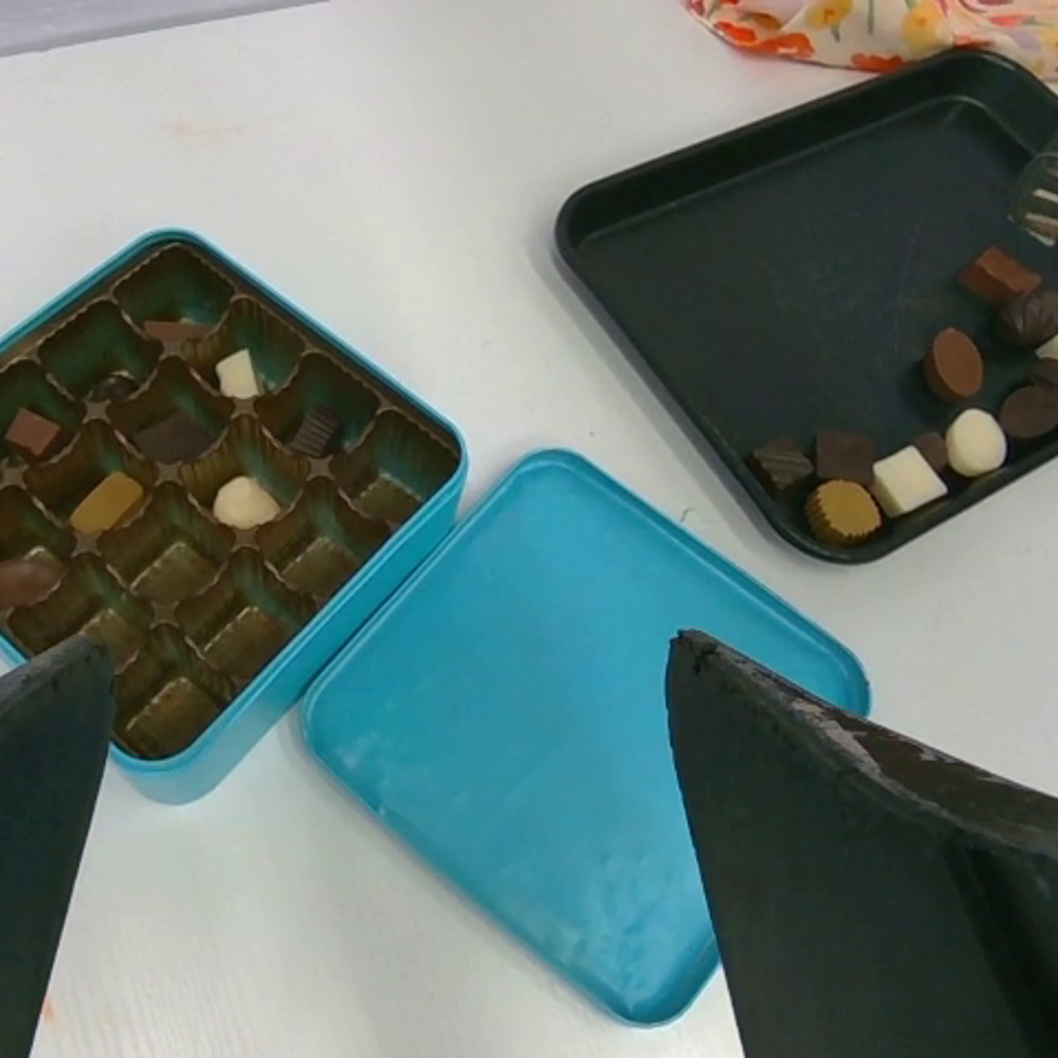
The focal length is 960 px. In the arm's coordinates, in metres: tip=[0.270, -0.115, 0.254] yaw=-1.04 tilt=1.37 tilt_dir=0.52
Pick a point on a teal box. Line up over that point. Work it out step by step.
Teal box: pixel (223, 607)
Where the gripper would land: (357, 878)
Error right in the picture ≈ -0.057 m
Error up in the picture ≈ 0.106 m
Picture right, in the arm's axes = (cos(yaw), sin(yaw)) = (cos(-1.04), sin(-1.04)) = (0.506, -0.862)
Picture up, in the arm's axes = (-sin(yaw), cos(yaw)) = (0.862, 0.506)
Move = error right × picture right + error up × picture up = -0.057 × (0.506, -0.862) + 0.106 × (0.862, 0.506) = (0.063, 0.103) m
Target = tip + move = (0.270, -0.115) + (0.063, 0.103) = (0.333, -0.012) m
Length of the move = √(0.063² + 0.103²) = 0.121 m
Lined up before moving (within 0.02 m)? 0.121 ≥ 0.02, so no
